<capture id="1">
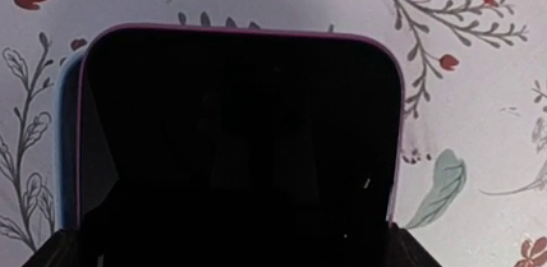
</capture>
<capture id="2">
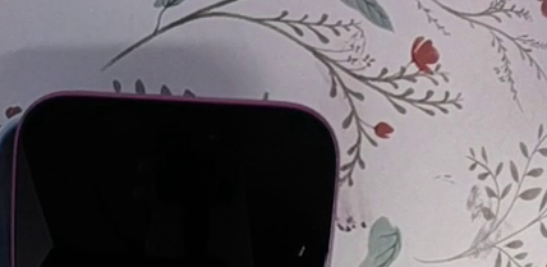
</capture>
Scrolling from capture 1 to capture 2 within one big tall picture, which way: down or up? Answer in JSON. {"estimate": "up"}
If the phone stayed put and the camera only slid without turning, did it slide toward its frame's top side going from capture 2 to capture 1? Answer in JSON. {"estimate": "no"}
